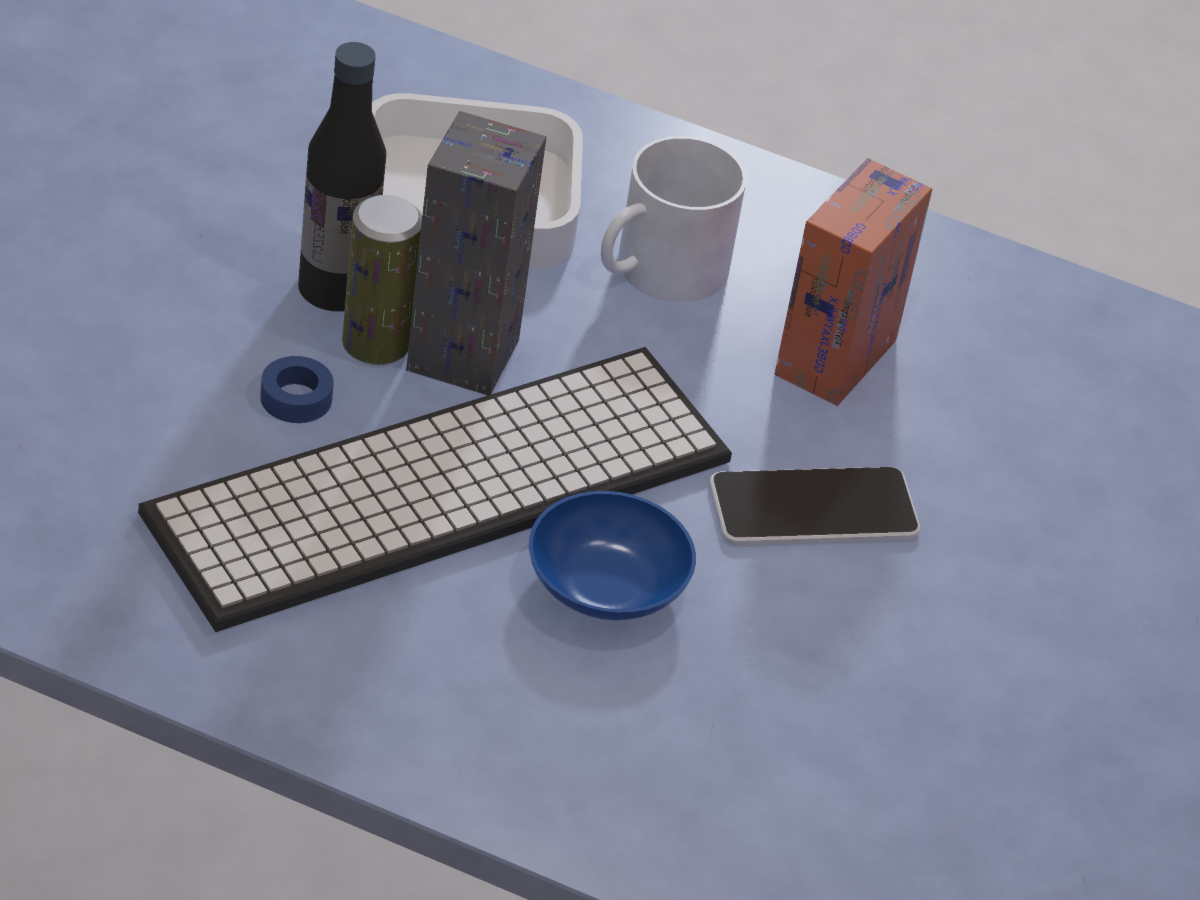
Q1. please estimate depth for point 419,298
Answer in m. Format: JSON
A1. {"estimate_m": 2.59}

Q2. Please estimate how far the bottle at 340,177 lies from the phone at 813,506. Answer in m. Format: JSON
A2. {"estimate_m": 0.44}

Q3. How far away from the viewer does the bottle at 340,177 sit (m)? Format: JSON
A3. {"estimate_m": 2.59}

Q4. What's the distance from my viewpoint to the phone at 813,506 (m)? Format: JSON
A4. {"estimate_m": 2.58}

Q5. Depth estimate for the box at 852,281, please. Answer in m. Format: JSON
A5. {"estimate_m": 2.59}

Q6. Give the depth of point 32,127 relative to the camera. Answer in m. Format: JSON
A6. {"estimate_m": 2.81}

Q7. Not the pixel distance, the real one: how far is the box at 852,281 from point 854,243 (m)? Format: JSON
A7. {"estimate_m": 0.03}

